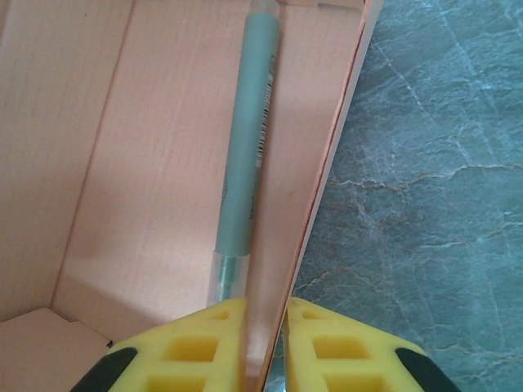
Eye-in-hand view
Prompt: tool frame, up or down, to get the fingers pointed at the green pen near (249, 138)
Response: up

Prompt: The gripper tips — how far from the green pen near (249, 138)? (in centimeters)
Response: 5.5 centimetres

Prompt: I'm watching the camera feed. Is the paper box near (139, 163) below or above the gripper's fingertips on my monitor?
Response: above

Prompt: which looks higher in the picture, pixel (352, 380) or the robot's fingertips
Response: the robot's fingertips

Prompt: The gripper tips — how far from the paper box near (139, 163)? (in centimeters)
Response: 7.5 centimetres

